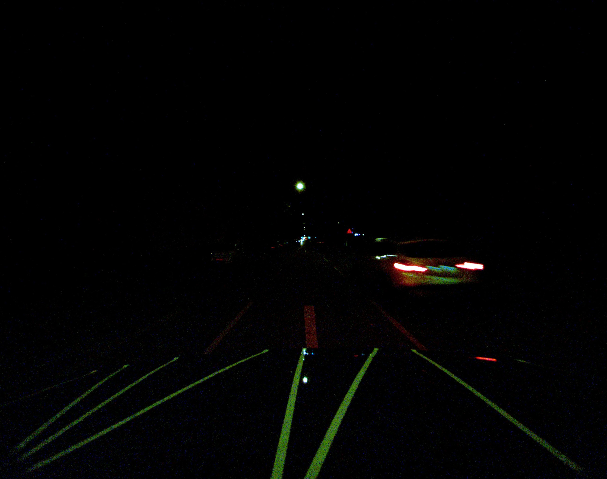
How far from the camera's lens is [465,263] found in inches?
142

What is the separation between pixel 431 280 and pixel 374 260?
239 centimetres

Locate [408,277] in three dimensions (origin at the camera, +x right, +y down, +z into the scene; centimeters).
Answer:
(185, 65, 381)

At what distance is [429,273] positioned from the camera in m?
3.37

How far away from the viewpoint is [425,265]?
139 inches

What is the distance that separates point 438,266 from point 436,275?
0.56 feet

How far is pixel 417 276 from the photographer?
3.56m

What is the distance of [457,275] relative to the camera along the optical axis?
3.20 m

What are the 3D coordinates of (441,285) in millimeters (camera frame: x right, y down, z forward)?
(2062, 656, 3208)

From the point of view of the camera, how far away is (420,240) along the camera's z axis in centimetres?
1238

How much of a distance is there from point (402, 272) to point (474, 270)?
1089 mm

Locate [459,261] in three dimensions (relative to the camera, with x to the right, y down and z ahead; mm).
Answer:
(2636, 332, 3628)

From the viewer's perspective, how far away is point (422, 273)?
11.4 ft

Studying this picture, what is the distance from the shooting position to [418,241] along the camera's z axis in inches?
497

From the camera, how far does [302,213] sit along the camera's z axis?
5461cm
